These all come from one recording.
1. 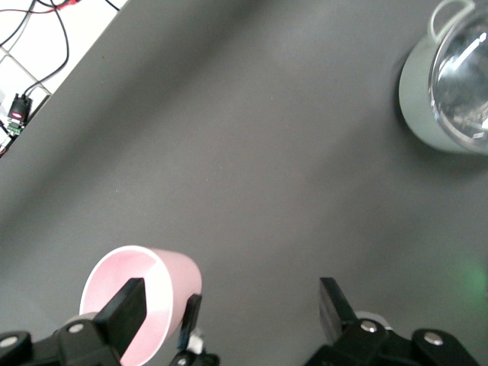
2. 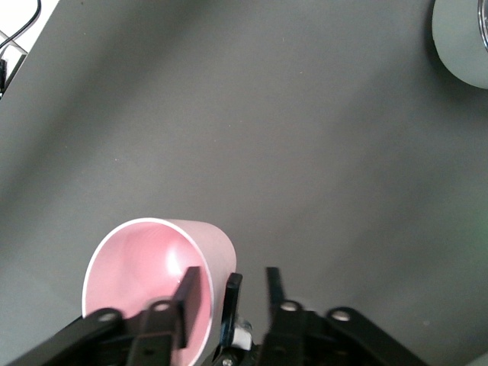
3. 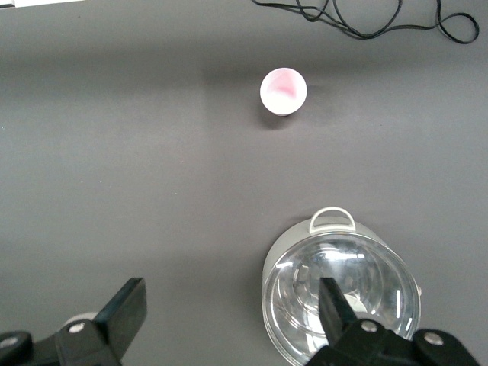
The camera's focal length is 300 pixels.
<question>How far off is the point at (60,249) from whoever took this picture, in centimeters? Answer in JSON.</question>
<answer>{"estimate_cm": 63.0}</answer>
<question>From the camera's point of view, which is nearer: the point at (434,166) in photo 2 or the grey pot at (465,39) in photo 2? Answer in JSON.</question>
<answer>{"estimate": "grey pot at (465,39) in photo 2"}</answer>
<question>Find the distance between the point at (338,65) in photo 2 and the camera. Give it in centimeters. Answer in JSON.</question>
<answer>{"estimate_cm": 52.9}</answer>
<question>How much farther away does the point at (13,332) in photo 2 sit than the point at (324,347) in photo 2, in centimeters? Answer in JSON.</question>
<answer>{"estimate_cm": 64.8}</answer>
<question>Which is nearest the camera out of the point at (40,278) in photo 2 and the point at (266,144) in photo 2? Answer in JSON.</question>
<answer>{"estimate": "point at (266,144) in photo 2"}</answer>
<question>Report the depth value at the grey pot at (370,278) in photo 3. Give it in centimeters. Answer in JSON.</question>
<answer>{"estimate_cm": 53.1}</answer>
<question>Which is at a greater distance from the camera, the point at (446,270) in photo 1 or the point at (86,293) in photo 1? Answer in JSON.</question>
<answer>{"estimate": "point at (446,270) in photo 1"}</answer>
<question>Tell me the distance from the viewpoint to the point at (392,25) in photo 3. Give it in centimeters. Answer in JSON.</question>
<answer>{"estimate_cm": 54.8}</answer>
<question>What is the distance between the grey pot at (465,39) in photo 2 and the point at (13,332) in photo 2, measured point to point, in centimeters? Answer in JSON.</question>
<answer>{"estimate_cm": 113.5}</answer>
